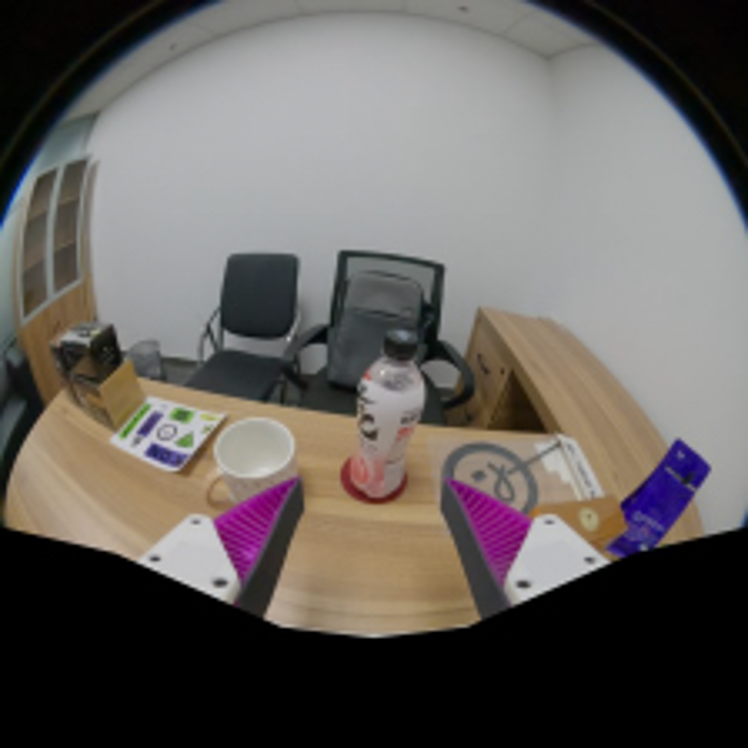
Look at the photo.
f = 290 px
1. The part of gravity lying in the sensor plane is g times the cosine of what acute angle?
32°
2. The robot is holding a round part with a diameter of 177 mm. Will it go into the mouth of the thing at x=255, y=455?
No
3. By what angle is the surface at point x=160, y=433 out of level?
1°
